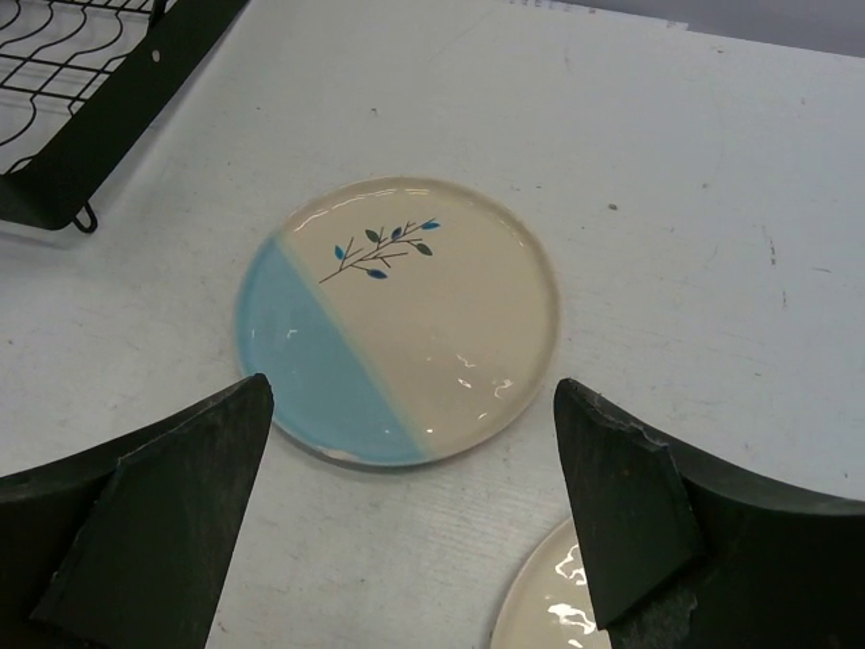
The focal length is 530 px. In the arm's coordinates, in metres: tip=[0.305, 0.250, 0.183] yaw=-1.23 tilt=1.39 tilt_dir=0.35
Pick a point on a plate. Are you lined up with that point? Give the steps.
Plate: at (398, 321)
Going straight down, the gripper lands at: (437, 506)
Offset right in the picture ≈ -0.026 m
Offset up in the picture ≈ 0.112 m
Picture right, in the arm's axes = (cos(yaw), sin(yaw)) = (cos(-1.23), sin(-1.23)) = (0.334, -0.942)
Picture up, in the arm's axes = (-sin(yaw), cos(yaw)) = (0.942, 0.334)
Move = offset right · picture right + offset up · picture up = -0.026 · (0.334, -0.942) + 0.112 · (0.942, 0.334) = (0.097, 0.062) m
Goal = tip + move = (0.305, 0.250) + (0.097, 0.062) = (0.402, 0.312) m
Length of the move = √(0.097² + 0.062²) = 0.115 m
Lined up (within 0.02 m)? 0.115 ≥ 0.02, so no
